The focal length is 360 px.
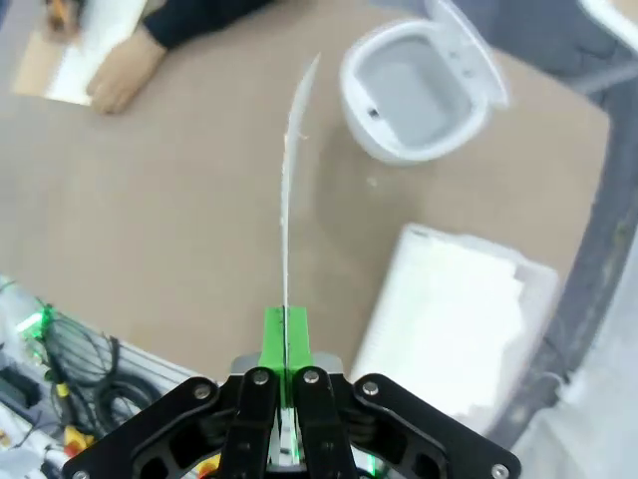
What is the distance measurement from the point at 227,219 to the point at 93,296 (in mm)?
283

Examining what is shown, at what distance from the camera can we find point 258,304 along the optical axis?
501 millimetres

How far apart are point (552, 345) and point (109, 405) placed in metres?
1.711

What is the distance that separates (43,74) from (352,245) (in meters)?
0.616

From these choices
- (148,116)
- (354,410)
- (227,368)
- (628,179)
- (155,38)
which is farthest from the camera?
(628,179)

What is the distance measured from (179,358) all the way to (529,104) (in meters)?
0.646

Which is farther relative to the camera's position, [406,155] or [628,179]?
[628,179]

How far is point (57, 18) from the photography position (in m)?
0.410

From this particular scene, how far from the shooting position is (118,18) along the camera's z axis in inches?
16.98

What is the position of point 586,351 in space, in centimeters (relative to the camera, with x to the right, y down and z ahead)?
(123.8, 47.9, 131.0)

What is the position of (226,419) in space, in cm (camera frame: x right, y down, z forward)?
(-2.8, 5.2, 10.1)

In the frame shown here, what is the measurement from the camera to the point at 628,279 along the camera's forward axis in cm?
120.3

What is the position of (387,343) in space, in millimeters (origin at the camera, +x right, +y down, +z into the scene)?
(91, 129, 473)

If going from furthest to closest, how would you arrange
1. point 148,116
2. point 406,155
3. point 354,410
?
1. point 148,116
2. point 406,155
3. point 354,410

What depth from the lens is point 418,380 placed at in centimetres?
47.9

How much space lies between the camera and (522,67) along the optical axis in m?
0.411

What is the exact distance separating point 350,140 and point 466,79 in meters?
0.177

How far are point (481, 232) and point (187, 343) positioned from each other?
0.460m

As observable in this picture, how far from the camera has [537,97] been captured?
1.371 ft

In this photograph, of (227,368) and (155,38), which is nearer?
(155,38)

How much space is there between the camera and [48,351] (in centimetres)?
66.7

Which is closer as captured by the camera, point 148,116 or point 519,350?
point 519,350

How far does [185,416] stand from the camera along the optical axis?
9.4 cm
